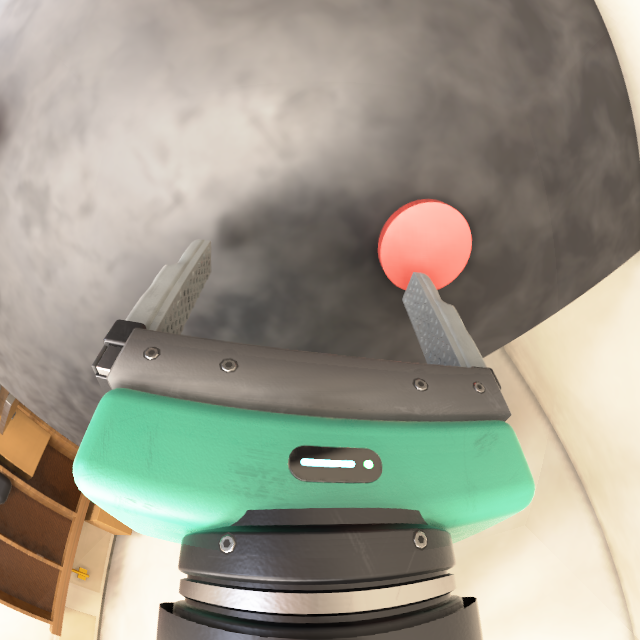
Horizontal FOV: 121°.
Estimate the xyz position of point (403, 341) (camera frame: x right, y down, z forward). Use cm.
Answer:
(6.5, 1.7, 22.9)

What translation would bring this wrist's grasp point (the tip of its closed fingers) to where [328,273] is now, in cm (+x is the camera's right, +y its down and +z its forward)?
(1.0, -0.2, 2.9)

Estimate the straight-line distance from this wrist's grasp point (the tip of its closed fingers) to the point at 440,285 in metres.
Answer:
0.090

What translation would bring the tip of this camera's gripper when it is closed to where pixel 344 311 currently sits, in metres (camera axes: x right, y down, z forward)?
(0.021, 0.021, 0.047)

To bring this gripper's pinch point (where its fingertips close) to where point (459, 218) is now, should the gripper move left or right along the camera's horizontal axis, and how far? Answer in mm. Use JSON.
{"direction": "right", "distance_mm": 89}

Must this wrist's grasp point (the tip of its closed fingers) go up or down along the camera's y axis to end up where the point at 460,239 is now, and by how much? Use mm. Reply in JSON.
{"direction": "up", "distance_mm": 23}

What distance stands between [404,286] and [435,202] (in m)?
0.058

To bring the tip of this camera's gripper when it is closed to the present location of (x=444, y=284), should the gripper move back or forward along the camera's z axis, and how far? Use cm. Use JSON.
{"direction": "forward", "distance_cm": 2.9}

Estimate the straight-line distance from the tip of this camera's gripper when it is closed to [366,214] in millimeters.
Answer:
47

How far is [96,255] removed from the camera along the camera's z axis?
0.556 feet

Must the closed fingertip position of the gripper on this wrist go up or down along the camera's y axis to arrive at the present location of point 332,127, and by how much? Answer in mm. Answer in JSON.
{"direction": "up", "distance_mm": 75}

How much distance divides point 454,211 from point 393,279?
0.190 feet

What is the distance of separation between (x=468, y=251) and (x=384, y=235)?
59 millimetres

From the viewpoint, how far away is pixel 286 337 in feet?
0.723

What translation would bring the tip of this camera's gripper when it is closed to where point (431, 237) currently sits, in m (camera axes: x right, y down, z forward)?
(0.072, -0.023, 0.008)

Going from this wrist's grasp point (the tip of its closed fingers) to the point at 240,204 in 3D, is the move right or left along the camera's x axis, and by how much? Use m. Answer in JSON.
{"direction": "left", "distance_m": 0.041}

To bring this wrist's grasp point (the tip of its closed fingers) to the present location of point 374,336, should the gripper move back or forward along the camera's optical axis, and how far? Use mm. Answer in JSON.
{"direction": "forward", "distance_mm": 62}

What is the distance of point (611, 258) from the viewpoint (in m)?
0.188

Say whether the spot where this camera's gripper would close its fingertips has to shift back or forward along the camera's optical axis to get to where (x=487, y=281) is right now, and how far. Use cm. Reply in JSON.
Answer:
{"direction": "forward", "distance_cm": 3.7}

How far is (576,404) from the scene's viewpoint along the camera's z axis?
0.540 metres
